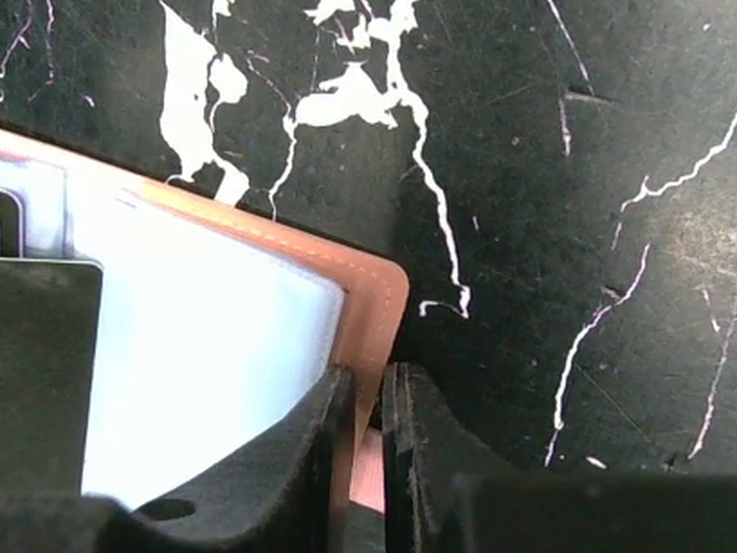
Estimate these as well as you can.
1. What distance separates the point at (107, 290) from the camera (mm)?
160 mm
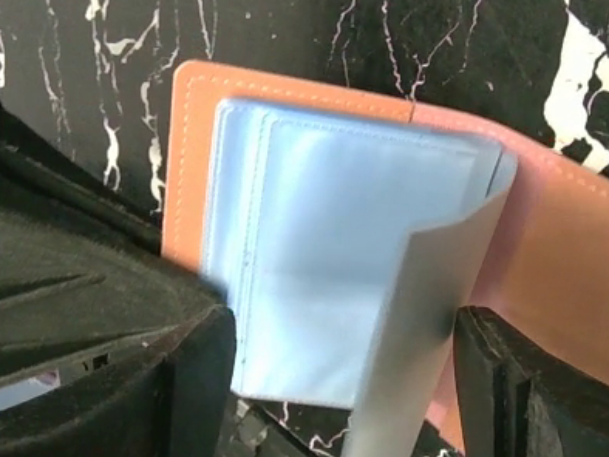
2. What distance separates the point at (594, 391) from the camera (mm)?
81 mm
